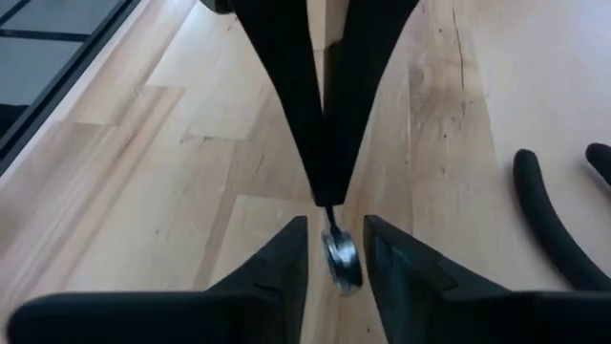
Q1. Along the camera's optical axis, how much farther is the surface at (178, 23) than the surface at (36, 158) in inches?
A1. Approx. 2.6 inches

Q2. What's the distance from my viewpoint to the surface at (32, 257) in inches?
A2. Approx. 5.8 inches

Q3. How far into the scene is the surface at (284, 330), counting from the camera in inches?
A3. Approx. 2.4 inches

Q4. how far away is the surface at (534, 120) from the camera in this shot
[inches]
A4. Approx. 6.8 inches

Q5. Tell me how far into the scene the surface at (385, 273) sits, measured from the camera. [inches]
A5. Approx. 3.3 inches

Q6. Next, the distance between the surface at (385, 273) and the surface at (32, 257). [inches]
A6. Approx. 6.6 inches

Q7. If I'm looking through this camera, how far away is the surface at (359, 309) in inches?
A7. Approx. 5.0 inches

